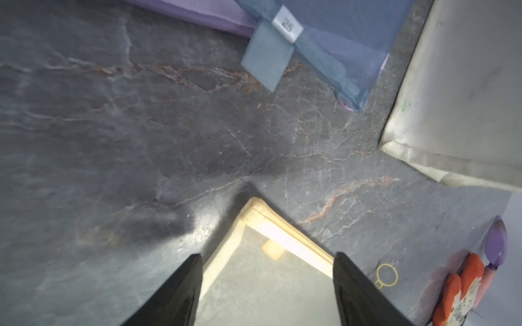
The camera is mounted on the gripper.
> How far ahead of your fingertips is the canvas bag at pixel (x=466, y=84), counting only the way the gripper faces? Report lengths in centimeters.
Estimated 7.9 centimeters.
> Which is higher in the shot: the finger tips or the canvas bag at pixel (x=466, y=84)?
In the shot, the canvas bag at pixel (x=466, y=84) appears higher than the finger tips.
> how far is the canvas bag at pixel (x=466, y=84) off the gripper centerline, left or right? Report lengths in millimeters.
147 millimeters to the right, more or less.
